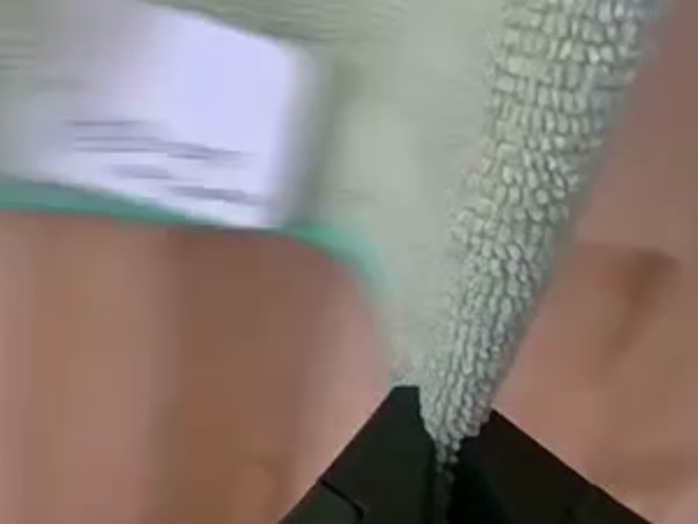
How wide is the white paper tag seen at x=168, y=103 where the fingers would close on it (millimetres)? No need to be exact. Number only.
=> 49
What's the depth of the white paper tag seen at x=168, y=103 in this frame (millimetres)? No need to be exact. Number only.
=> 140
